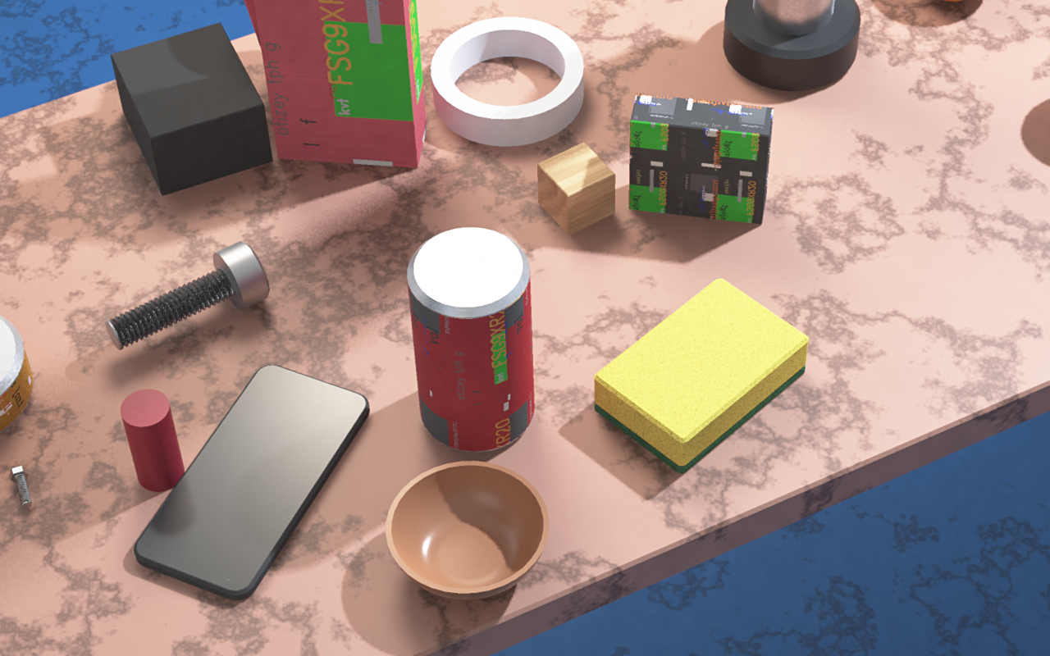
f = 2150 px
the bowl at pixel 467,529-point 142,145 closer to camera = bowl at pixel 467,529
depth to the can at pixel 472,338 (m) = 1.14
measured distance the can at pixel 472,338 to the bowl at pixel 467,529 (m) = 0.11
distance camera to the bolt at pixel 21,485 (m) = 1.20
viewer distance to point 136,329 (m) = 1.26
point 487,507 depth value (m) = 1.18
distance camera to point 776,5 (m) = 1.38
